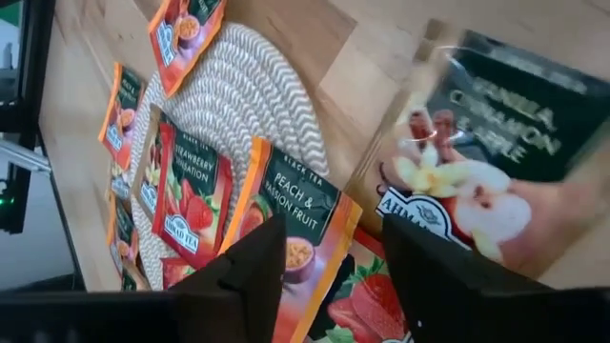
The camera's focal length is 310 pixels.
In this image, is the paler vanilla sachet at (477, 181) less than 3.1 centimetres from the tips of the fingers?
Nope
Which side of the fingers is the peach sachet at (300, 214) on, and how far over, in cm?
Left by 1.5 centimetres
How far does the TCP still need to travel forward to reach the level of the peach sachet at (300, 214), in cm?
Around 1.3 centimetres
